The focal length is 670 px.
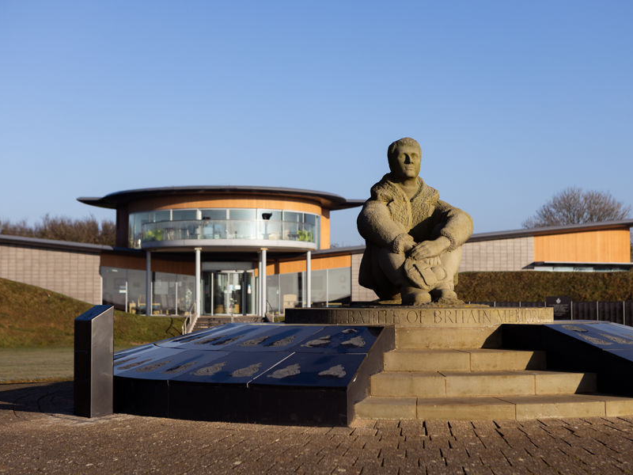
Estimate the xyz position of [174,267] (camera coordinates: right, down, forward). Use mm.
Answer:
(-8312, 1783, 39424)

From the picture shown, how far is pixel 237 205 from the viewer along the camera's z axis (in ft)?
124

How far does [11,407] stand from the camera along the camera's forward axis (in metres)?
8.93

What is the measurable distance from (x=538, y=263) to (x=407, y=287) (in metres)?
31.5

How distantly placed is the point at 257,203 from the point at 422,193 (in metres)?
26.9

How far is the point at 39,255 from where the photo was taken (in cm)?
3669

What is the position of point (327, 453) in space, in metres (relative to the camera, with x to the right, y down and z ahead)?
(0.09, 1.90, 5.91)

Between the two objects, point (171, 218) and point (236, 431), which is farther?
point (171, 218)

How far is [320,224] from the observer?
1629 inches

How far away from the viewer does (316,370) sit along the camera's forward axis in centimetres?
756

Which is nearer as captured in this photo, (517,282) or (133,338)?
(133,338)

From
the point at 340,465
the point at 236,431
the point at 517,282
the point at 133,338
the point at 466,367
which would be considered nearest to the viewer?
the point at 340,465

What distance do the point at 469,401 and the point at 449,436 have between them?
1.16 m

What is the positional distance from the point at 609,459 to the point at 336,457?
7.48 feet

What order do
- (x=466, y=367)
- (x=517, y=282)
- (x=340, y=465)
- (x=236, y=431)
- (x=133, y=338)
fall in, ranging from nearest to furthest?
(x=340, y=465) < (x=236, y=431) < (x=466, y=367) < (x=133, y=338) < (x=517, y=282)

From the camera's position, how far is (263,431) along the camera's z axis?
6908 mm

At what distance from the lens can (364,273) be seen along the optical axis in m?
11.6

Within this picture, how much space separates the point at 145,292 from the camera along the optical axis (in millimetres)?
38386

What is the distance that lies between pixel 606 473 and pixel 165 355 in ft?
19.5

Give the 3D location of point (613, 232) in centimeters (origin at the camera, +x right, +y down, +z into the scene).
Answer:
(1830, -32, 4101)

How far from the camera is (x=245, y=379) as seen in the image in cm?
749

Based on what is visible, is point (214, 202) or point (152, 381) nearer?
point (152, 381)

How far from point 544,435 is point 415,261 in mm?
4345
